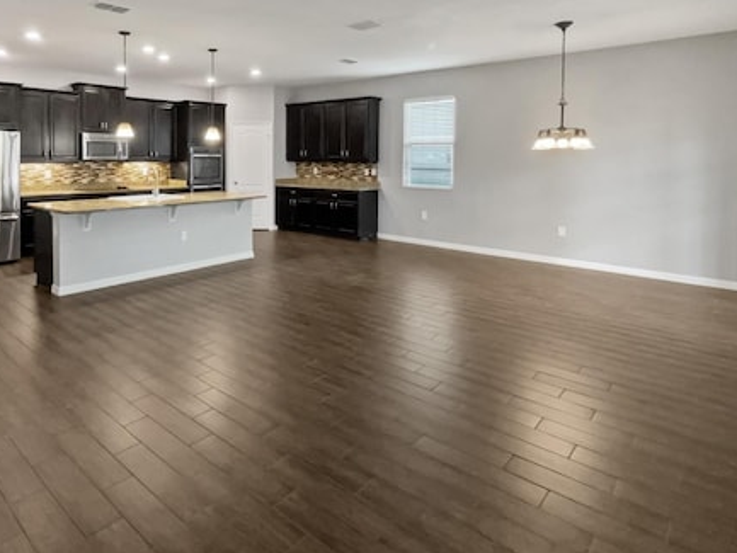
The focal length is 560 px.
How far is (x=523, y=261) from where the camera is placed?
8.10m

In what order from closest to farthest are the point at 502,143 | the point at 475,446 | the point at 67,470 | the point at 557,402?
the point at 67,470 < the point at 475,446 < the point at 557,402 < the point at 502,143

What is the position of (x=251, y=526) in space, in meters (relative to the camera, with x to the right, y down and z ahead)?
(-0.45, 0.95, 2.13)

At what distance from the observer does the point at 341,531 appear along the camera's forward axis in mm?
2152

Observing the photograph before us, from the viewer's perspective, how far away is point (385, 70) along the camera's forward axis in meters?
8.55

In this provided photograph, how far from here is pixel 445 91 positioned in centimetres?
869

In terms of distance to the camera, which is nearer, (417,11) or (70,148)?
(417,11)

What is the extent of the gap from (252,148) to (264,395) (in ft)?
26.0

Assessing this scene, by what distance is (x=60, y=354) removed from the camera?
378 centimetres

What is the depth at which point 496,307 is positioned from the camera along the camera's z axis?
5.55 metres

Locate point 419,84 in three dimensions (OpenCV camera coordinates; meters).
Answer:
(0.78, -3.06, 8.98)

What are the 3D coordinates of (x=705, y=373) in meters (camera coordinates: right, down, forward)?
(2.19, 0.63, 4.00)

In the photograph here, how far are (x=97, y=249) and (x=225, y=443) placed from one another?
3.92 metres

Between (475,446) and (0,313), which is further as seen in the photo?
(0,313)

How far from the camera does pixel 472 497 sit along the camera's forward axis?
2.43m

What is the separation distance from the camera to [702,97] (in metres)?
6.60

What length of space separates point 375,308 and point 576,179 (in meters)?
3.80

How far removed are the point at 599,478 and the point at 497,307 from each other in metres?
2.99

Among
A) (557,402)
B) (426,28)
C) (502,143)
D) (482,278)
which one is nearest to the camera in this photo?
(557,402)

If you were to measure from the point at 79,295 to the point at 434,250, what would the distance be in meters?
5.20

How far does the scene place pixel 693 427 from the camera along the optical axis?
319 cm

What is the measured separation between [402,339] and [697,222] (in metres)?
4.25

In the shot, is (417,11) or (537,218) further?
(537,218)
